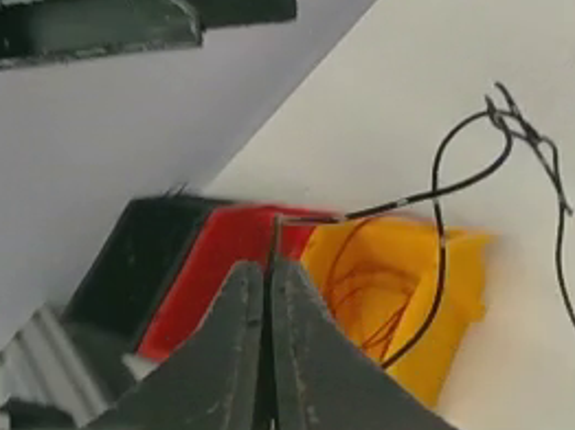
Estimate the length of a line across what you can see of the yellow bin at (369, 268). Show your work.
True size ≈ 13.4 cm
Opposite edges: (309, 240), (468, 325)
Size in the image = √((468 - 309)² + (325 - 240)²) = 180 px
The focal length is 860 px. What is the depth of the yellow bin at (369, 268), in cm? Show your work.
Distance = focal length · true size / size in the image = 860 · 13.4 / 180 = 64.0 cm
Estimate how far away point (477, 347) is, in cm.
61.2
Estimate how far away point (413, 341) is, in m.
0.59
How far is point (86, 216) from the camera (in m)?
0.94
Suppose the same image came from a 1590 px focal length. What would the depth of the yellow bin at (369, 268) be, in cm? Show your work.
Distance = focal length · true size / size in the image = 1590 · 13.4 / 180 = 118.4 cm
